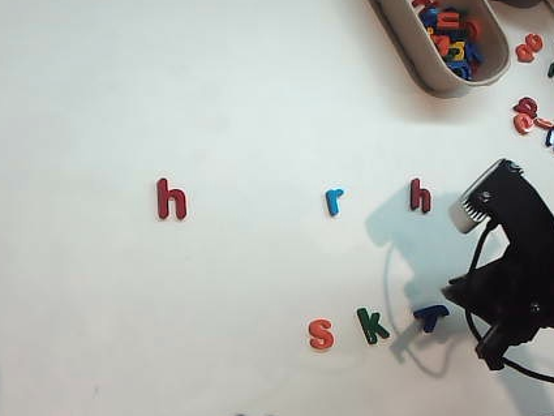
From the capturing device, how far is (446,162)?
60.3 centimetres

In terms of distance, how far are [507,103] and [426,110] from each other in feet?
0.40

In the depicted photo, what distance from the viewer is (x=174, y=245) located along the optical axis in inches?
18.04

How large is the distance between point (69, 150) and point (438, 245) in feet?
1.11

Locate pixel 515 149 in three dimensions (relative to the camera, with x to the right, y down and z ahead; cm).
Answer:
(26.8, -6.6, 65.2)

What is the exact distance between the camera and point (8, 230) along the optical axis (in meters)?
0.41

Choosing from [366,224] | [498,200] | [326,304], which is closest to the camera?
[498,200]

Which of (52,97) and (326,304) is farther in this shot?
(326,304)

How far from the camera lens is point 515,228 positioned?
414 mm

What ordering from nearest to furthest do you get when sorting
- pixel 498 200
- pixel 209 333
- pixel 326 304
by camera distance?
pixel 498 200, pixel 209 333, pixel 326 304

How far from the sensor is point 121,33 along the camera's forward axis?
49.5cm

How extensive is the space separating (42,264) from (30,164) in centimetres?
7.3

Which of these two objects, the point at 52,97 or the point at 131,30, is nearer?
the point at 52,97

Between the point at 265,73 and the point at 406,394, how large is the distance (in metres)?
0.31

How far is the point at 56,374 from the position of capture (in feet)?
1.31

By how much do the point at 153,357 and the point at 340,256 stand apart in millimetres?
181

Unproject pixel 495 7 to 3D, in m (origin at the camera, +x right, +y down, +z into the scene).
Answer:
(0.269, -0.247, 0.715)

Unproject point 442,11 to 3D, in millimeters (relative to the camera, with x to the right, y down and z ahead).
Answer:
(183, -217, 643)

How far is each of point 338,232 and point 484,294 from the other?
139 mm

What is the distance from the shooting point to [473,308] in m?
0.46

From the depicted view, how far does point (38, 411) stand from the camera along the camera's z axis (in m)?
0.39

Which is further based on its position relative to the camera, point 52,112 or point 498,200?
point 52,112

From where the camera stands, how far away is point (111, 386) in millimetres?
411
